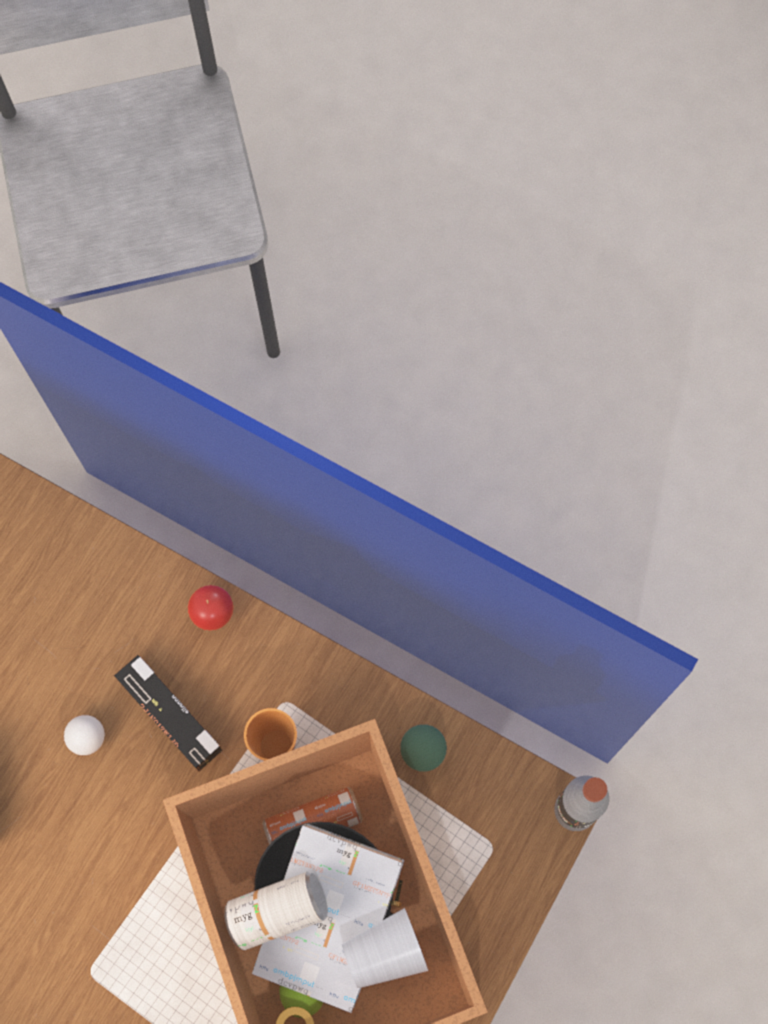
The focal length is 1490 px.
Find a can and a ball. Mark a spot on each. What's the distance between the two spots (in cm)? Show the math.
Can: pixel (276, 910), depth ≈ 191.5 cm
Ball: pixel (423, 747), depth ≈ 209.1 cm
Offset in the image plane ≈ 26.6 cm
Depth offset = 209.1 - 191.5 = 17.6 cm
Distance = sqrt(offset in the image plane^2 + depth offset^2) = sqrt(26.6^2 + 17.6^2) = 31.9 cm
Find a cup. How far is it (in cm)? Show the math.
Pixel: (270, 734)
Edge pixels: (245, 742), (294, 723)
Size in pixels = sqrt((294 - 245)^2 + (742 - 723)^2) = 53 px
Actual size ≈ 7.4 cm
Distance from the camera = focal length * actual size / size in pixels = 1490 * 7.4 / 53 = 208.0 cm
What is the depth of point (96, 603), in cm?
222.8
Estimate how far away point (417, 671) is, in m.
2.889
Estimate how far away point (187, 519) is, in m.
2.900
